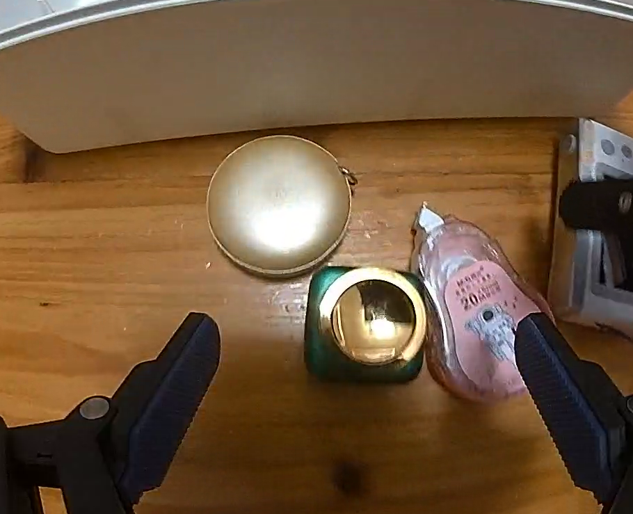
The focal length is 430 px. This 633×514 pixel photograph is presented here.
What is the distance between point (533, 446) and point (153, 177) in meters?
0.19

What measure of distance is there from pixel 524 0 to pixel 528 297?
101mm

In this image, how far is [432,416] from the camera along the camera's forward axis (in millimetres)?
147

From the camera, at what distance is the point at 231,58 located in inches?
4.59

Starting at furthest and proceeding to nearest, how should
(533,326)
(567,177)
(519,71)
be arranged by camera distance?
(567,177), (519,71), (533,326)

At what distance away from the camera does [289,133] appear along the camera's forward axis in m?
0.17

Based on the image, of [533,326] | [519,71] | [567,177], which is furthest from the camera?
[567,177]

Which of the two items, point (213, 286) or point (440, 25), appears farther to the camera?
point (213, 286)

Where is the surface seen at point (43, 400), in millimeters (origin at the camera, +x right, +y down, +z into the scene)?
(-114, 62, 145)

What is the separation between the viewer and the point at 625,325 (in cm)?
13.4

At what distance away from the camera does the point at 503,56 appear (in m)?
0.12

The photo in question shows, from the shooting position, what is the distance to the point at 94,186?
0.17 meters

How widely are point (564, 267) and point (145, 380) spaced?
0.472ft

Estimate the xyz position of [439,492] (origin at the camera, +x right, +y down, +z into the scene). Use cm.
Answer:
(4.3, 9.0, 14.0)

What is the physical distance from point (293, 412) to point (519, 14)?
0.494 feet

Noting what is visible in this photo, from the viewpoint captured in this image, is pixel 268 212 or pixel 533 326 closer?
pixel 533 326

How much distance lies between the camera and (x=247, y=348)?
0.15 m

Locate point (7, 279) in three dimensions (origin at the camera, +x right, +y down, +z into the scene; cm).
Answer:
(-13.9, 1.5, 15.5)

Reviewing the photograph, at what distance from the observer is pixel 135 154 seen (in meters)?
0.17

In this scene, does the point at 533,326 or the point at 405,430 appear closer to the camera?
the point at 533,326

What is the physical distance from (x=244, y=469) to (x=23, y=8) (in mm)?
218

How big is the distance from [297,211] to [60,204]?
108 mm

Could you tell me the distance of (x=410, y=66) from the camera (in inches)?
5.06
